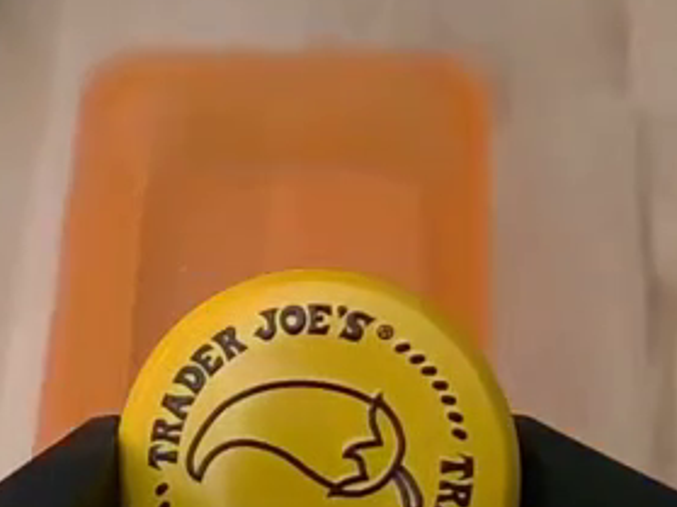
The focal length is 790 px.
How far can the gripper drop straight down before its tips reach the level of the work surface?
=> 17 cm
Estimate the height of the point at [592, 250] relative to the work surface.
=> 0 cm
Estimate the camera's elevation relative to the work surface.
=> 28 cm
